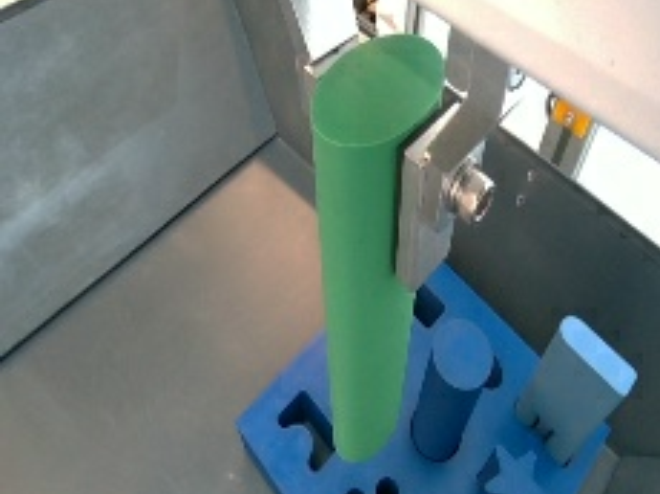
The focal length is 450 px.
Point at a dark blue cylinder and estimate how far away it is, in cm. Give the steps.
Location: (460, 363)
Endpoints: (435, 461), (470, 321)
Span in pixels = √((470 − 435)² + (461 − 321)²) = 144 px
True span ≈ 10.2 cm
Depth = focal length × true span / span in pixels = 450 × 10.2 / 144 = 31.9 cm
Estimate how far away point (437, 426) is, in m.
0.33
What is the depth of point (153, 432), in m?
0.42
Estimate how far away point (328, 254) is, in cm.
14.0
